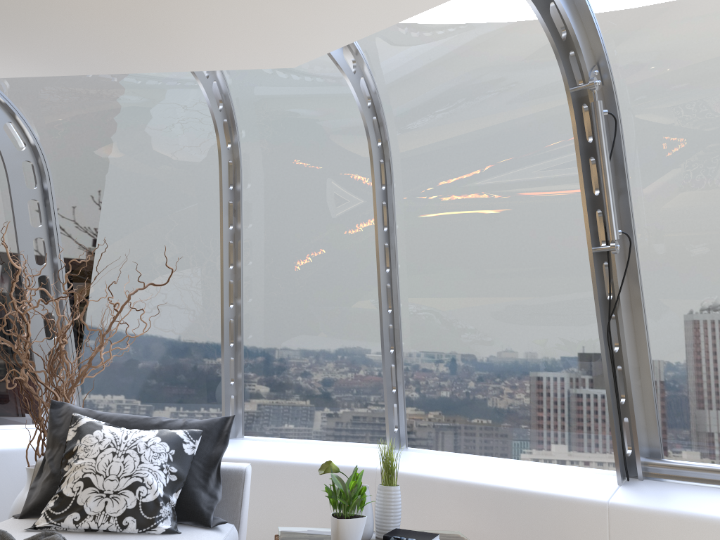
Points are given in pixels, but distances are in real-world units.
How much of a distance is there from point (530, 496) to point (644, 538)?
613mm

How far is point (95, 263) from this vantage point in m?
4.97

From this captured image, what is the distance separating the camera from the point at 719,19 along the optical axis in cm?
306

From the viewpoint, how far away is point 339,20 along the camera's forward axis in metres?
3.05

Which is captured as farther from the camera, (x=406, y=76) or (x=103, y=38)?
(x=406, y=76)

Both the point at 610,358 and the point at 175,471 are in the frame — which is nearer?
the point at 175,471

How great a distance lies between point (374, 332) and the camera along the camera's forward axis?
4.69m

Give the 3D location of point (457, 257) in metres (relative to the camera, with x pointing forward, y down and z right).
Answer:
(4.26, -0.08, 0.67)

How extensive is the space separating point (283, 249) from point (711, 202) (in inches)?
112

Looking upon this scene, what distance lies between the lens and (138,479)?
2.86m

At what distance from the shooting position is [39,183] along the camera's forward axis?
4.93 m

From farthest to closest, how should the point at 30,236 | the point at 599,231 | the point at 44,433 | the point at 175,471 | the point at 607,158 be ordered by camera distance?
1. the point at 30,236
2. the point at 44,433
3. the point at 599,231
4. the point at 607,158
5. the point at 175,471

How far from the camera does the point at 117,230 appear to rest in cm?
492

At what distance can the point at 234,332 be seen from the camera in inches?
189

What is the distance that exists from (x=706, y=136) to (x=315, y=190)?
8.42ft

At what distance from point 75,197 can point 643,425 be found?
4.35 meters

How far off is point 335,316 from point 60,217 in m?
2.35

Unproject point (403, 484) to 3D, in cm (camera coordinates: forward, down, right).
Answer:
(405, 140, 29)

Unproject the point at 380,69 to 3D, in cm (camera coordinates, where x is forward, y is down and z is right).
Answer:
(407, -131, 14)

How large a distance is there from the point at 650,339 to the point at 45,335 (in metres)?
4.35

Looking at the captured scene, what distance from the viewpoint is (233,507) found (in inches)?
133

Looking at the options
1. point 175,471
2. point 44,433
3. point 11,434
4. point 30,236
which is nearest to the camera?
point 175,471

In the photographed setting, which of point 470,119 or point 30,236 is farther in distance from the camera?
point 30,236
